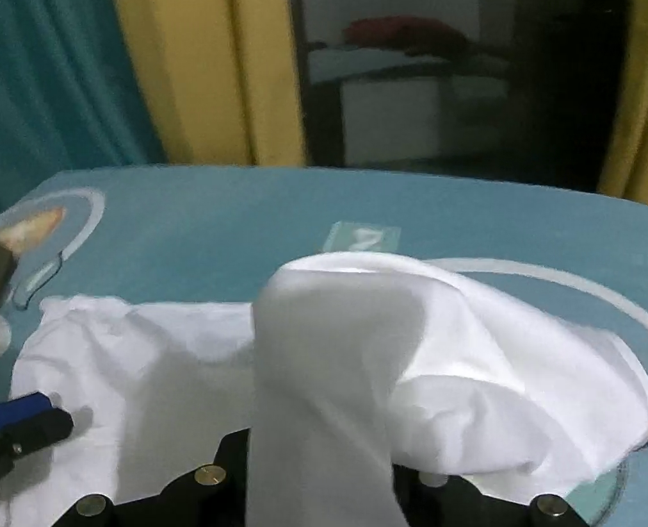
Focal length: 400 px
| measured depth of the large white cloth garment at (166, 364) (mm) | 250 |
| Euclidean the large white cloth garment at (166, 364)–pixel (16, 429) (mm) | 122 |
| further back: pixel (124, 331) or pixel (47, 438) | pixel (124, 331) |
| pixel (232, 183) depth value (mm) | 474 |
| farther target (pixel (205, 268), pixel (273, 132)) | pixel (273, 132) |
